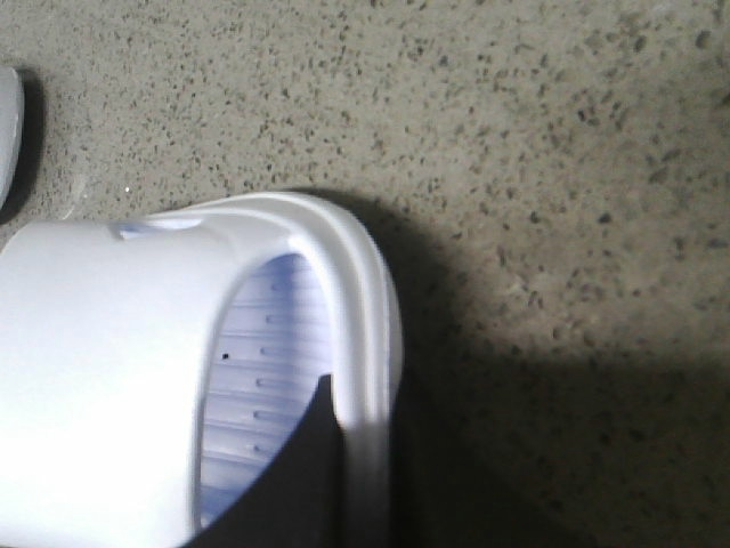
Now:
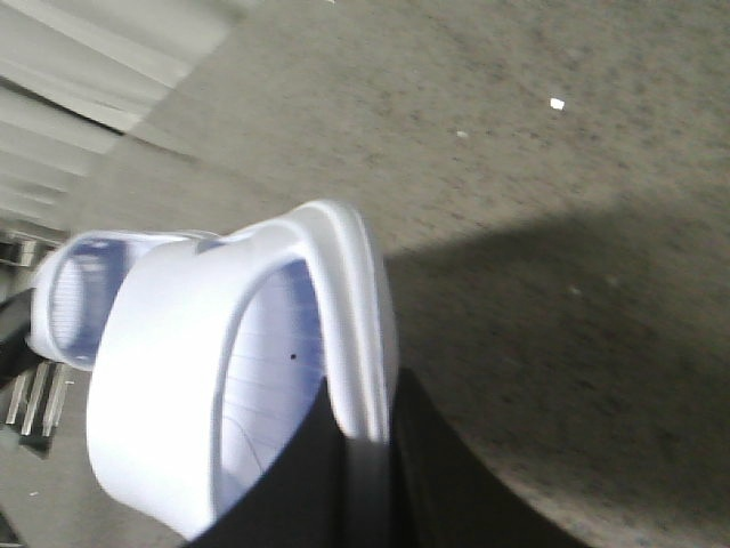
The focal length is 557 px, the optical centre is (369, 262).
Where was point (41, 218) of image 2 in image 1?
out of view
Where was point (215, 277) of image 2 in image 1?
moved
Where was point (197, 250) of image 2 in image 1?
moved
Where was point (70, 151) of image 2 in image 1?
out of view
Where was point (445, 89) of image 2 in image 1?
out of view
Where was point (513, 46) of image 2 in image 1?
out of view
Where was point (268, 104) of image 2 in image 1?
out of view
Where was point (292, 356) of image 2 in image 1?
moved
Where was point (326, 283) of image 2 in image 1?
moved
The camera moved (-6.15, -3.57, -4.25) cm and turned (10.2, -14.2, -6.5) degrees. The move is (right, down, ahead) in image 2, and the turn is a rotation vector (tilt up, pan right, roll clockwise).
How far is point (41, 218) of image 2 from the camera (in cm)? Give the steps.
Same point in image 1: out of view, so can't triangulate
Estimated depth ≈ 144.5 cm
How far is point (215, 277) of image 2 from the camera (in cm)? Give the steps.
Same point in image 1: it moved, so can't triangulate
Estimated depth ≈ 12.4 cm
